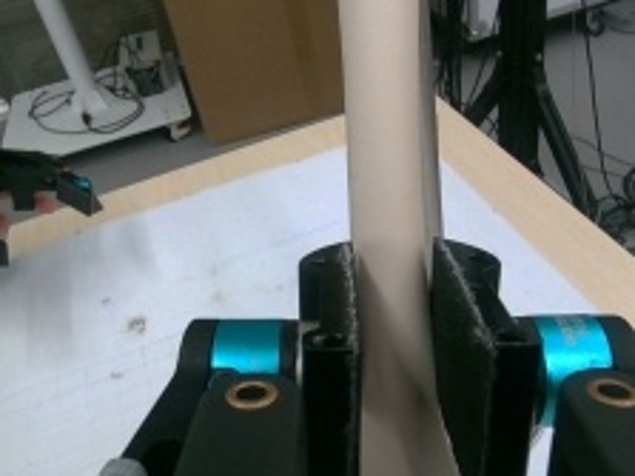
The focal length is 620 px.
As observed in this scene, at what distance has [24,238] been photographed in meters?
0.695

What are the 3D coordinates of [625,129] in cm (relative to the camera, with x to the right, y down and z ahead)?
(87.8, -30.7, 176.2)

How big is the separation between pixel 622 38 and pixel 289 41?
3.863 feet

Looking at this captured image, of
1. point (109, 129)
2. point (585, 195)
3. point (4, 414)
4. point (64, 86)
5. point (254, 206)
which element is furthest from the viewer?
point (64, 86)

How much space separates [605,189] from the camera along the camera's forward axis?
1581 mm

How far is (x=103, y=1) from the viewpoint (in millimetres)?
2546

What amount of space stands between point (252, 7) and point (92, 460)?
177.2 cm

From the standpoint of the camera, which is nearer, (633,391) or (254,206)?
(633,391)

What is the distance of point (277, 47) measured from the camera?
2.054 m

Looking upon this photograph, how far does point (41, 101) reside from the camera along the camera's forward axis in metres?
2.626

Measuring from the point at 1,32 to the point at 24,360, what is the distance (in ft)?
8.263

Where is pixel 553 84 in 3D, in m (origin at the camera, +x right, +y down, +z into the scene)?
(0.778, -0.503, 2.045)

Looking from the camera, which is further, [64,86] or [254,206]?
[64,86]

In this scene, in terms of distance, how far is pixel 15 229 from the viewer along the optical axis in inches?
28.34

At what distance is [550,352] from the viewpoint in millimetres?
77

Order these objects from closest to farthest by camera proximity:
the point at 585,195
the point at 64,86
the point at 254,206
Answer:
the point at 254,206
the point at 585,195
the point at 64,86

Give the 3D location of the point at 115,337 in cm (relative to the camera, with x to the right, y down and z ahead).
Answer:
(-17.3, 8.6, 53.0)

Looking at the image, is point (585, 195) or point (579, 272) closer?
point (579, 272)

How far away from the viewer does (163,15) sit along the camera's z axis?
2.631 meters

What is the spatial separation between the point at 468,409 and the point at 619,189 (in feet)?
5.465

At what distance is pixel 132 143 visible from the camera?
2342 millimetres

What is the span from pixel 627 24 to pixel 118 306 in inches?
91.25

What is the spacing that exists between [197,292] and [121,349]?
0.270 ft
